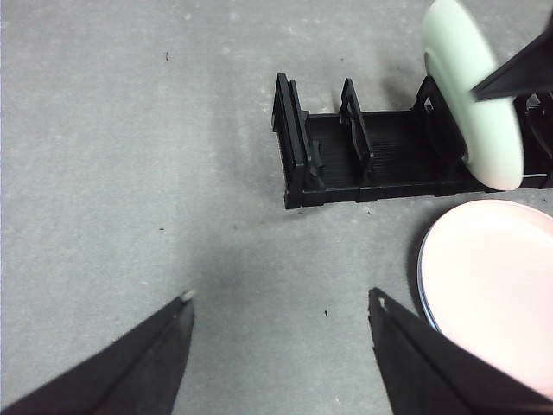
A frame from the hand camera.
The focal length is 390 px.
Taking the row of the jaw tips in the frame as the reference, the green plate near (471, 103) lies above it.
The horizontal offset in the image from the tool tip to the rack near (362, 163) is 8 cm to the right.
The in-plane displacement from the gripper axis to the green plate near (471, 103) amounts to 15 cm to the right and 4 cm up.
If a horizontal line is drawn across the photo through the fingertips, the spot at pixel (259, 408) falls below it.
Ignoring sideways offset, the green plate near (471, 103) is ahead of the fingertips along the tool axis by 23 cm.
